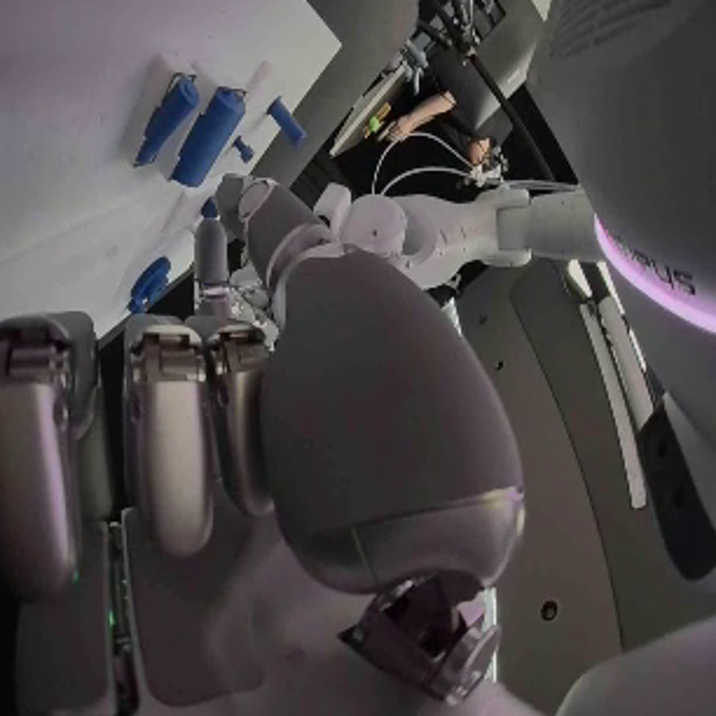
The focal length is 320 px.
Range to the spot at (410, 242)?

48.7 cm

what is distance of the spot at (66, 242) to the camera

13.3 cm

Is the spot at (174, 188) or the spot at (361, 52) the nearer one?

the spot at (174, 188)

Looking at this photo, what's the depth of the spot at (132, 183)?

15.9 cm

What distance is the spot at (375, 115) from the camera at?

148.4 cm

